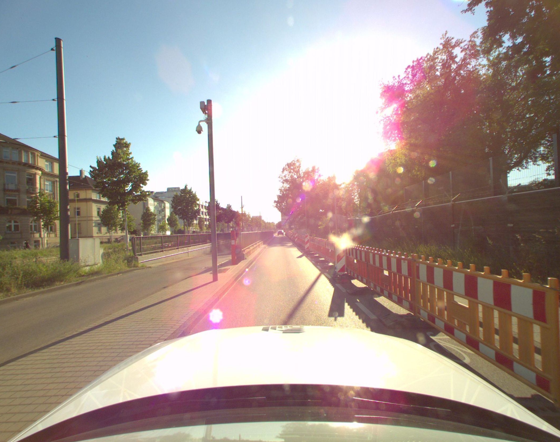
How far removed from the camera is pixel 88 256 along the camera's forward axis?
10196mm

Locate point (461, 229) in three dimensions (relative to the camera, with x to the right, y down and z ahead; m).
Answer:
(6.46, 0.32, 9.17)

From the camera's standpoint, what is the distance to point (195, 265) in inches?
515

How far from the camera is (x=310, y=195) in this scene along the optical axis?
224ft

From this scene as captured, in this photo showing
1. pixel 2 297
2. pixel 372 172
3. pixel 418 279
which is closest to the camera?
pixel 418 279

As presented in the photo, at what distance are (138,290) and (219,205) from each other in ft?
93.7

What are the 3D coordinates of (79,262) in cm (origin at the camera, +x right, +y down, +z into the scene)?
(-667, 136, 854)

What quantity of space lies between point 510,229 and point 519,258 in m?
1.06

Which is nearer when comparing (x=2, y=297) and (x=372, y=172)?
(x=2, y=297)

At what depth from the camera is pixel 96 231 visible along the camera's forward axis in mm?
58347

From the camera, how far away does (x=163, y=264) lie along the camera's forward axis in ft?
46.5

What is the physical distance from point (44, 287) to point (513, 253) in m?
13.2

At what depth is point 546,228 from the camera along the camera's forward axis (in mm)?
6040

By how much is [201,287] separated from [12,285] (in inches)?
204

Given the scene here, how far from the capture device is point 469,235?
27.8 ft

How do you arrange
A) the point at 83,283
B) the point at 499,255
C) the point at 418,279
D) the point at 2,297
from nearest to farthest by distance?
1. the point at 418,279
2. the point at 2,297
3. the point at 499,255
4. the point at 83,283

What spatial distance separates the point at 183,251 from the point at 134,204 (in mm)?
5288

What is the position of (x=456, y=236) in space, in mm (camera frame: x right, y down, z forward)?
(6436, 560, 9403)

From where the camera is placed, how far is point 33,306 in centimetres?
585

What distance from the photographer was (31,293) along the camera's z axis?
21.9 ft

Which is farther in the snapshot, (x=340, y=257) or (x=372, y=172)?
(x=372, y=172)

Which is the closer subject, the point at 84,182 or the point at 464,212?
the point at 464,212

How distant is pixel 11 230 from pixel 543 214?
65000mm
